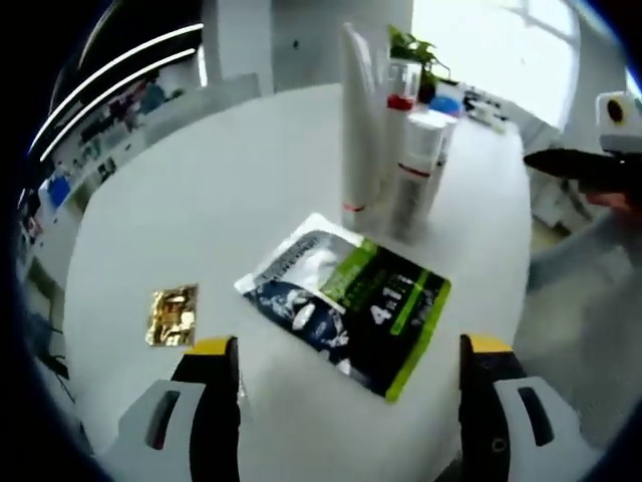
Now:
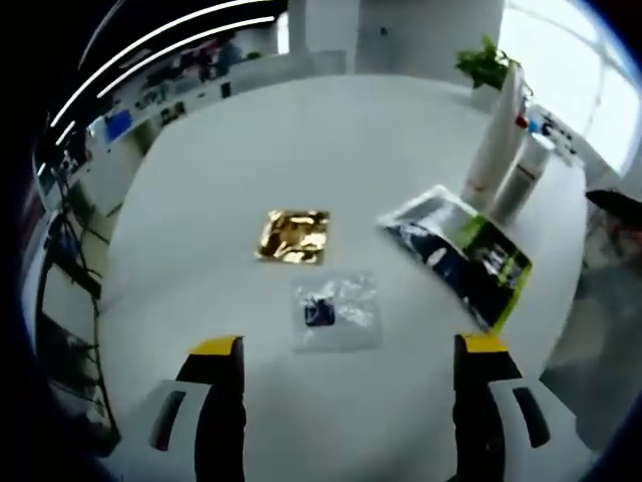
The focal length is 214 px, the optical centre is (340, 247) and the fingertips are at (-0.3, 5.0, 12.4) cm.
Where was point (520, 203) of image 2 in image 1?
[419, 210]
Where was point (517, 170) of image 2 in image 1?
[400, 170]
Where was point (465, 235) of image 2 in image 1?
[344, 277]
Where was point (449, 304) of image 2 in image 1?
[323, 376]
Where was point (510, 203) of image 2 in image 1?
[403, 215]
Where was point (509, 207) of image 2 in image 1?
[403, 220]
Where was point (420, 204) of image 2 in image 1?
[289, 248]
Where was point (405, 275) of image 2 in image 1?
[268, 347]
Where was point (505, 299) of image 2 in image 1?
[407, 348]
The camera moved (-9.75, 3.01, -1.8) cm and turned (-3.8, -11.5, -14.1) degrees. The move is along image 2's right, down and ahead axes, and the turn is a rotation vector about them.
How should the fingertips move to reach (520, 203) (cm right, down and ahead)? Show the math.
In image 1: (419, 210)
Lens distortion: too large to triangulate
Depth ≈ 17.9 cm
Right of the camera ≈ 20.9 cm
Down from the camera ≈ -5.1 cm
From the fingertips = (right, down, depth) − fingertips = (20.9, -5.1, 17.9) − (-0.3, 5.0, 12.4) = (21.2, -10.1, 5.5) cm
Between the fingers? no
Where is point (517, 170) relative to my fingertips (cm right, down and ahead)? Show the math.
In image 1: (400, 170)
Lens distortion: too large to triangulate
Depth ≈ 15.9 cm
Right of the camera ≈ 18.9 cm
Down from the camera ≈ -8.3 cm
From the fingertips = (right, down, depth) − fingertips = (18.9, -8.3, 15.9) − (-0.3, 5.0, 12.4) = (19.2, -13.3, 3.5) cm
Between the fingers? no
